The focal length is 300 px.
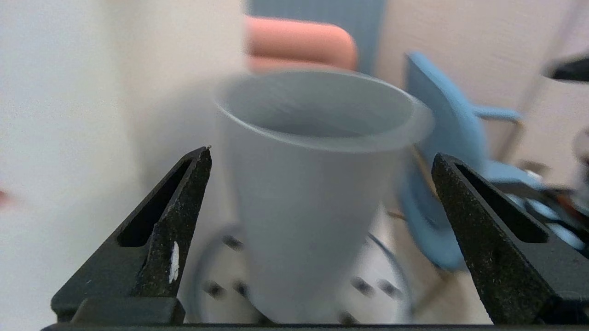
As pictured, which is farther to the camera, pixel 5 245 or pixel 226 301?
pixel 226 301

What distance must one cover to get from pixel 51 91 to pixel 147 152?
0.037 metres

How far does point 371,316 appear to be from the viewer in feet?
0.512

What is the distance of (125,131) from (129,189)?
0.026 meters

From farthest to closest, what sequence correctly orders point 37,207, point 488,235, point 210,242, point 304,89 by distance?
point 210,242 > point 304,89 > point 37,207 > point 488,235

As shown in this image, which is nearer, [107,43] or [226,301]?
[107,43]

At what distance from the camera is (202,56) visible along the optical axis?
0.139m

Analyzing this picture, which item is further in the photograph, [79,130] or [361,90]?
[361,90]

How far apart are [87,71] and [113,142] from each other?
0.085ft

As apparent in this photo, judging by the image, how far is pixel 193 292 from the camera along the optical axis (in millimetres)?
168

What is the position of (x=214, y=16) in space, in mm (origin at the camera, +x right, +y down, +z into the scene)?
(-38, -72, 140)

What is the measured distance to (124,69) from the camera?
0.102 metres

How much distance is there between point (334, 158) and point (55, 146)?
0.304ft

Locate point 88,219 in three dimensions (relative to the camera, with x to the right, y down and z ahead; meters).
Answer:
(-0.082, 0.020, 0.117)

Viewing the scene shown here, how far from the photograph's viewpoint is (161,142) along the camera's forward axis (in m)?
0.127

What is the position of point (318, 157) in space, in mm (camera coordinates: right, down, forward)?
(7, -3, 86)

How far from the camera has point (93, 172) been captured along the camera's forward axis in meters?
0.109

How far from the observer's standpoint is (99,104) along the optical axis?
100 millimetres

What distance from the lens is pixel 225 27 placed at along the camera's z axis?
5.93 inches

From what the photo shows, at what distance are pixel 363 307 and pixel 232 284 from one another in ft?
0.245

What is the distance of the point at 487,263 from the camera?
82 mm

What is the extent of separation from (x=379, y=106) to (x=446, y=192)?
0.044 m

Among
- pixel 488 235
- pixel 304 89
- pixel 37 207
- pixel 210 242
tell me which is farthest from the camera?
pixel 210 242
